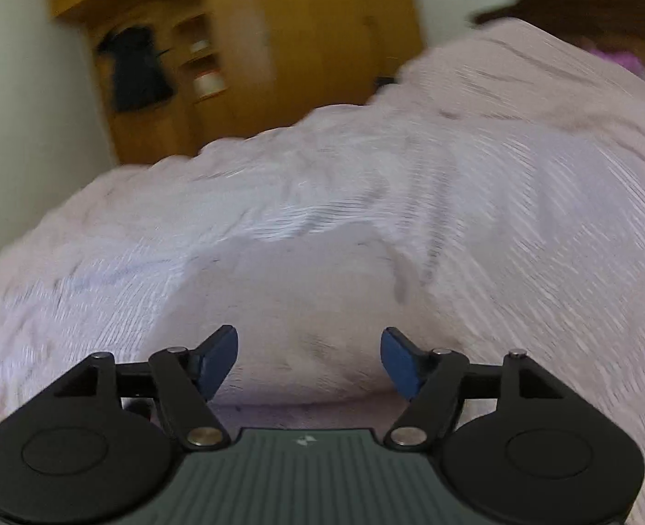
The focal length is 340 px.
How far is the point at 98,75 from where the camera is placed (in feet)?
9.688

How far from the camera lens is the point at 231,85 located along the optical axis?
2.752m

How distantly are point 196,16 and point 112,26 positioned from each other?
1.144 meters

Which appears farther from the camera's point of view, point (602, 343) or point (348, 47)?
point (348, 47)

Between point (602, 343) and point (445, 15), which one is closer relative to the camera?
point (602, 343)

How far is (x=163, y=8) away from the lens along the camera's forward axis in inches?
107.90

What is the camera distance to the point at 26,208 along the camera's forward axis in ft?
6.906

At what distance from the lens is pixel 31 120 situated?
212.9 cm

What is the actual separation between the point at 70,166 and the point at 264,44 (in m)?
2.217

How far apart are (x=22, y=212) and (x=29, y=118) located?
3.029 feet

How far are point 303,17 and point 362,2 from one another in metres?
0.564

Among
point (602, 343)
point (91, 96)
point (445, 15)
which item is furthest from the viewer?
point (91, 96)

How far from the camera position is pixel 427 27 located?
2.505 metres

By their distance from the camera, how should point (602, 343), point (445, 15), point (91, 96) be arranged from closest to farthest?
point (602, 343), point (445, 15), point (91, 96)

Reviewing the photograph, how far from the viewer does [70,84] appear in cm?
265.2

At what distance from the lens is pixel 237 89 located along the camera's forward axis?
2772 millimetres

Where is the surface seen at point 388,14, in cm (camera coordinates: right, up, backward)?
(62.5, 227.1, -254.5)

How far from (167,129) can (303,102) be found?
1550 millimetres

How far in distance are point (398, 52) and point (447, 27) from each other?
57.8 cm

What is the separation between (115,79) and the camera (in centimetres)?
292.1

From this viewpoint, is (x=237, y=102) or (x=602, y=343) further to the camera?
(x=237, y=102)

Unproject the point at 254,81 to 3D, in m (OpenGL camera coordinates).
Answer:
(-0.594, 1.614, -2.750)

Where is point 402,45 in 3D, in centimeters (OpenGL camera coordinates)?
(75.6, 198.5, -268.2)
